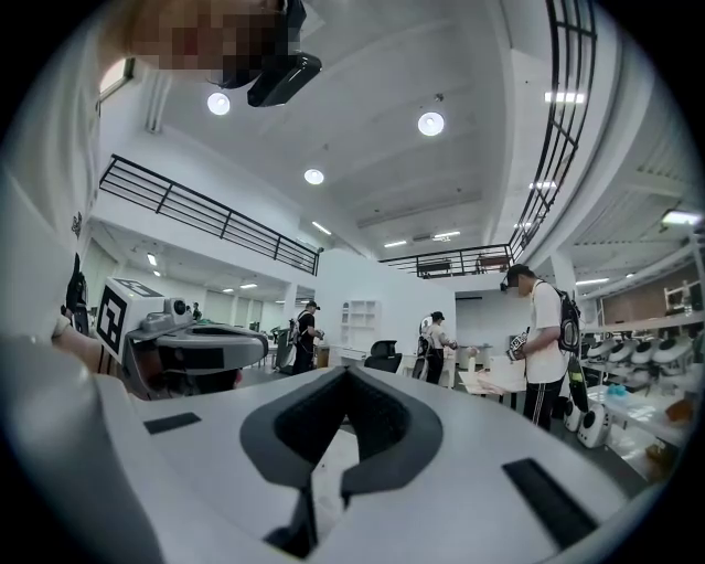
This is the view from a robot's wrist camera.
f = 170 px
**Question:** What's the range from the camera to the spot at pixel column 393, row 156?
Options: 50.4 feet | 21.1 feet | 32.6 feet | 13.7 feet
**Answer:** 13.7 feet

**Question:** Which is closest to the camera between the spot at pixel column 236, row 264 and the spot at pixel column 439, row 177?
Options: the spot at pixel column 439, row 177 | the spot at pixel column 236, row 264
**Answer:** the spot at pixel column 236, row 264

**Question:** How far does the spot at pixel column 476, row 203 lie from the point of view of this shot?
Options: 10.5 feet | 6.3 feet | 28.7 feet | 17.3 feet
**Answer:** 17.3 feet

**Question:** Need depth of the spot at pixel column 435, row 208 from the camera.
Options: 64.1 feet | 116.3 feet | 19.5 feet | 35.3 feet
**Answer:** 19.5 feet

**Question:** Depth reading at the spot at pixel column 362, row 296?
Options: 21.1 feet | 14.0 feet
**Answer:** 14.0 feet

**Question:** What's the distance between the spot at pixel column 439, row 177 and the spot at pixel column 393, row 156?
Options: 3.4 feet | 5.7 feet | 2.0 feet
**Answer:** 5.7 feet

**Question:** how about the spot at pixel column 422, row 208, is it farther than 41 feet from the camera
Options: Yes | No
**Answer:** No

